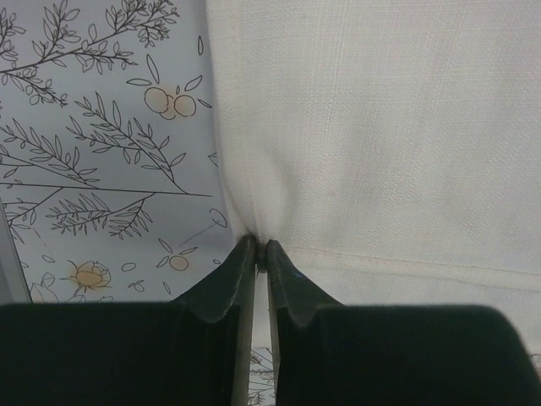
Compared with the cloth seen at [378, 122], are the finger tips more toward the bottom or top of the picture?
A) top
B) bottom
B
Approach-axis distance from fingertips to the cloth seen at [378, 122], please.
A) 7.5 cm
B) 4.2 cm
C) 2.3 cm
C
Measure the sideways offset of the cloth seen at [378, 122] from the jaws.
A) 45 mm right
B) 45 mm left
A
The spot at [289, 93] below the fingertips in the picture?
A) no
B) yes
A
